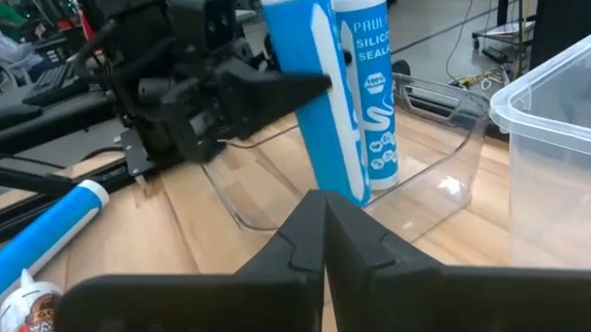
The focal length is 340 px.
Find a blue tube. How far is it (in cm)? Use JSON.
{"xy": [29, 250], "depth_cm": 38.7}
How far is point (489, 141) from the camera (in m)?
0.42
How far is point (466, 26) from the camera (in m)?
3.48
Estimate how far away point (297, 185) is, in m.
0.44
